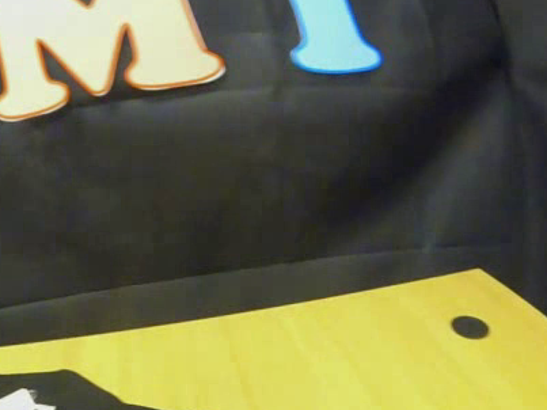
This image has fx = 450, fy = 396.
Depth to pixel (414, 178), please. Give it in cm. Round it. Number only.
85
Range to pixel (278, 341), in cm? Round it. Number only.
52
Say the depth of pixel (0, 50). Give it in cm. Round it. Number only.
58
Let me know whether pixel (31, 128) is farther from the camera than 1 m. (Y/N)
N.
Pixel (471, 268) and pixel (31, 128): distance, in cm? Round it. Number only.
92
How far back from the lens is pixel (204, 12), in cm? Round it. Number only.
66
